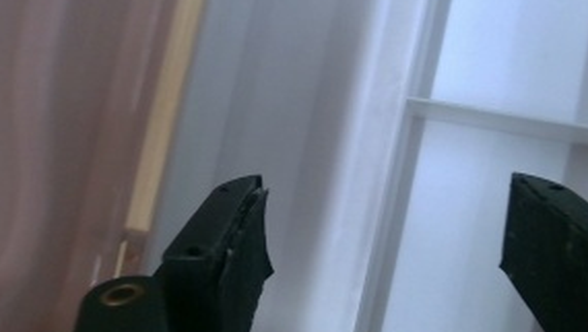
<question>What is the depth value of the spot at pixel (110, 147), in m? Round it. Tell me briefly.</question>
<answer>In camera coordinates, the spot at pixel (110, 147) has a depth of 0.16 m.</answer>
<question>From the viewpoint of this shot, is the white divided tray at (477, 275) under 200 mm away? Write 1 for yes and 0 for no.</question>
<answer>1</answer>
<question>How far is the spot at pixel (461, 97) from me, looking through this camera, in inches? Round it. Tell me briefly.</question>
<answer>Along the camera's viewing axis, the spot at pixel (461, 97) is 7 in out.</answer>
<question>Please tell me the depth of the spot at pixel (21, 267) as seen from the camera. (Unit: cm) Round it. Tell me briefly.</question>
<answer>The camera is separated from the spot at pixel (21, 267) by 14 cm.</answer>
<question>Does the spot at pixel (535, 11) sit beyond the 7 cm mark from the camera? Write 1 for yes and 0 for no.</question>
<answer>1</answer>
